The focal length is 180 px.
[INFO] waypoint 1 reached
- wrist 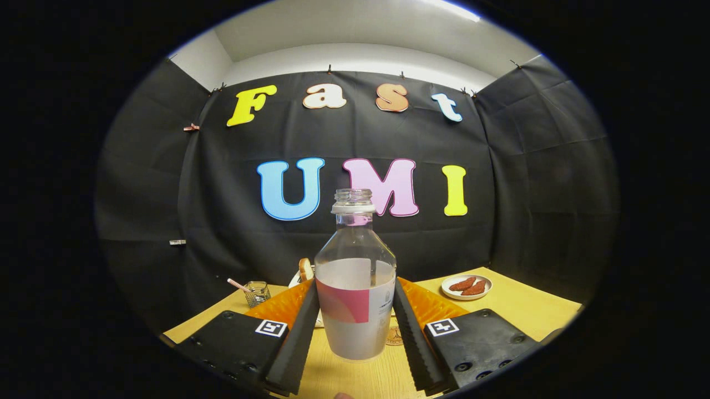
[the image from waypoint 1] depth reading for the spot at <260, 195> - 70.7 centimeters
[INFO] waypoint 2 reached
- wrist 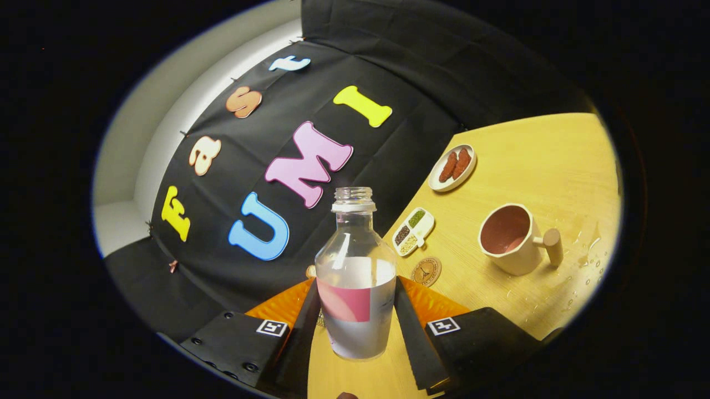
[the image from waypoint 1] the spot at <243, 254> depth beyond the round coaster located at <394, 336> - 34.4 centimeters
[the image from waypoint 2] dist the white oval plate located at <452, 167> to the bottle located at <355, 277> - 60.8 centimeters
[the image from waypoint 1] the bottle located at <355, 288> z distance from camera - 10.5 centimeters
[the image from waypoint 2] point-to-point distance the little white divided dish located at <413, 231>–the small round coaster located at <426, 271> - 17.7 centimeters
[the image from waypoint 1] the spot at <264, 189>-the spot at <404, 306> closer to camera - the spot at <404, 306>
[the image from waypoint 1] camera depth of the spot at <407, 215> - 81.8 centimeters
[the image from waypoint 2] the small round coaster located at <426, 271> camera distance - 39.4 centimeters
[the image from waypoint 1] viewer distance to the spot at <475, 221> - 90.4 centimeters
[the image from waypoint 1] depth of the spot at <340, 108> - 81.3 centimeters
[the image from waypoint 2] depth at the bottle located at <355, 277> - 10.5 centimeters
